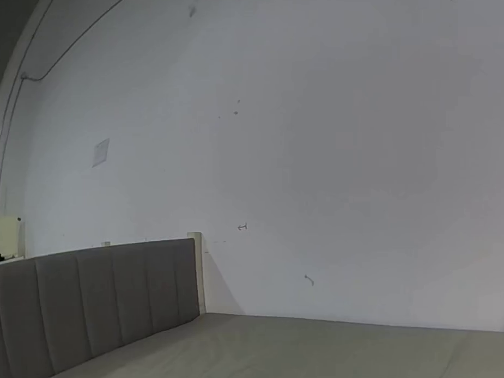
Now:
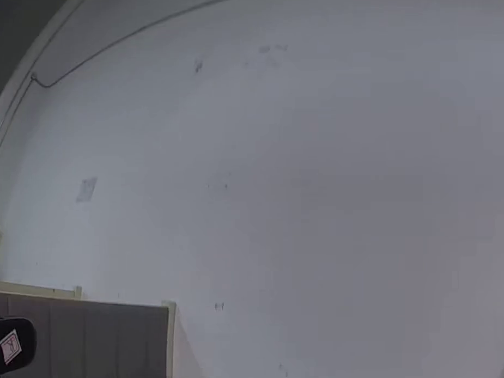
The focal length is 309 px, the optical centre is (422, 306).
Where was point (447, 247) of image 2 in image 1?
[464, 143]
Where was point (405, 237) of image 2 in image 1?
[420, 137]
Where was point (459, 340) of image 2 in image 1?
[481, 237]
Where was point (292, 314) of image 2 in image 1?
[313, 223]
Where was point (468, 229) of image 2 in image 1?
[486, 124]
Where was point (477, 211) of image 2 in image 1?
[493, 106]
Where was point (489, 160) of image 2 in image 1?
[503, 56]
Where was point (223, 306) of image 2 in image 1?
[245, 226]
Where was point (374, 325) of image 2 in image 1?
[394, 226]
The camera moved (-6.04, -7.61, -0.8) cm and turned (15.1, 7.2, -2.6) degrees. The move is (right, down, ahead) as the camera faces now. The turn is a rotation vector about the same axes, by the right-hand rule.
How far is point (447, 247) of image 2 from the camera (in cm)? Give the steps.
Same point in image 1: (464, 143)
Lens distortion: too large to triangulate
Depth by eye ≈ 118.9 cm
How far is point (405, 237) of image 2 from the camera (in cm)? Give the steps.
Same point in image 1: (420, 137)
Lens distortion: too large to triangulate
Depth by eye ≈ 118.4 cm
